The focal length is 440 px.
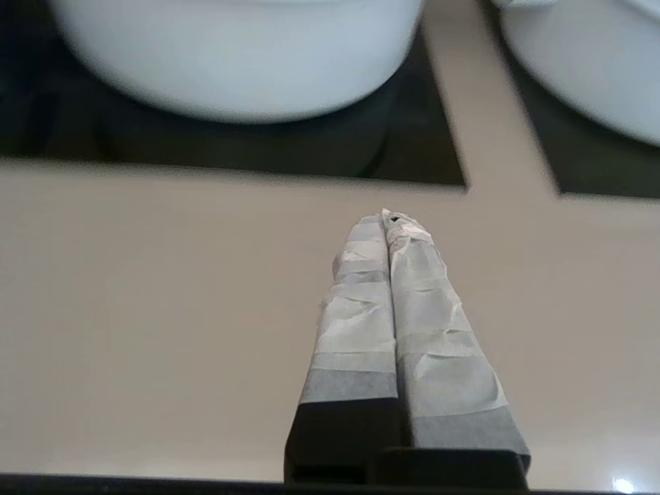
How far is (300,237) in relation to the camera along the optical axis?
12.33 inches

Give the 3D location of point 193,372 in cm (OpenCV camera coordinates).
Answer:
(-7.7, 7.2, 25.5)

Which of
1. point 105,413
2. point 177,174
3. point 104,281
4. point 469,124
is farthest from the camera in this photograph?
point 469,124

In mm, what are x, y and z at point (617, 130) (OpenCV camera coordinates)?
(273, -111, 405)

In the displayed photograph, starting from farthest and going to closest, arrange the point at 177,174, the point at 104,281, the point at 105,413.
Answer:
1. the point at 177,174
2. the point at 104,281
3. the point at 105,413

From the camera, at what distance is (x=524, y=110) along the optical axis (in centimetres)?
42.1

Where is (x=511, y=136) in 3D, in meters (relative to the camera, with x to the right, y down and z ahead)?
(0.167, -0.102, 0.397)

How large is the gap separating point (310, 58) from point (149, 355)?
22.9 cm

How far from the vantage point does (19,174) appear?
12.64 inches

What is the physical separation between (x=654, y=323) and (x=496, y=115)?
0.729ft

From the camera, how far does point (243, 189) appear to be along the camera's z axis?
1.091 ft

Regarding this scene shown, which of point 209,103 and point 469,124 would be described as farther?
point 469,124

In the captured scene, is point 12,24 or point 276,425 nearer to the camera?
point 276,425

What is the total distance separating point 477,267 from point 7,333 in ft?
0.97

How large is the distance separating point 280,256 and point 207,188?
79 mm

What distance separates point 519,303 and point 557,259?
56 mm

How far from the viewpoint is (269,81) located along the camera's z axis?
332 millimetres

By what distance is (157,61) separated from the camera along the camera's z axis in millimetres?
325

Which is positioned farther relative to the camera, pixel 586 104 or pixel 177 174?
pixel 586 104

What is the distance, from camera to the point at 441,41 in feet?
1.55

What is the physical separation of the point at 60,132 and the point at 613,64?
0.45 metres

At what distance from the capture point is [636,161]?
0.39 meters

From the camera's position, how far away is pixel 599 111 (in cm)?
39.7
